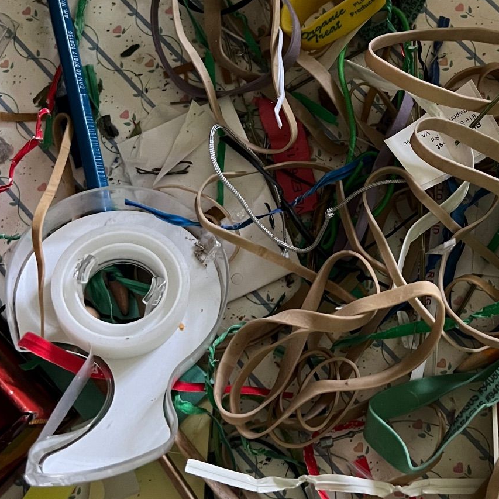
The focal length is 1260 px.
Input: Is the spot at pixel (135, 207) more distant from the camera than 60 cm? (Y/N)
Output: N
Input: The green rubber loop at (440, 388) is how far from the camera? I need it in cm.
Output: around 41.8 cm
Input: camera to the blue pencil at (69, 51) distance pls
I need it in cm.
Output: around 43.4 cm
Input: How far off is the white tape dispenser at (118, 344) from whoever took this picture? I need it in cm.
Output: around 40.7 cm
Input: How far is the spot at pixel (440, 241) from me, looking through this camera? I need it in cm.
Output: around 43.9 cm
